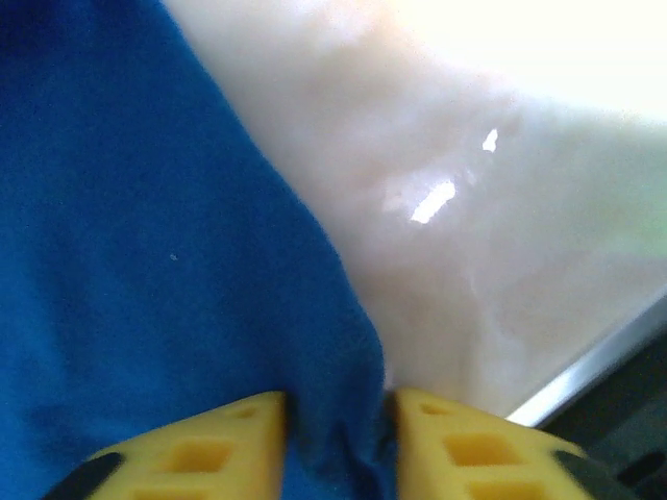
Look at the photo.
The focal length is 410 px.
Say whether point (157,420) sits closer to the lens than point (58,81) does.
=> No.
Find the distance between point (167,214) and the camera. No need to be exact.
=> 8 centimetres, roughly.
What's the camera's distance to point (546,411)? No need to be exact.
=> It's roughly 9 centimetres from the lens.
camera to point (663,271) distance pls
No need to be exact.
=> 8 centimetres.
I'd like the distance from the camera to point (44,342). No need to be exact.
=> Close to 8 centimetres.
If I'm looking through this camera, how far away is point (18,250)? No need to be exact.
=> That's 8 centimetres.
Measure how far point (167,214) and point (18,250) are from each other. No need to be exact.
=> Approximately 3 centimetres.
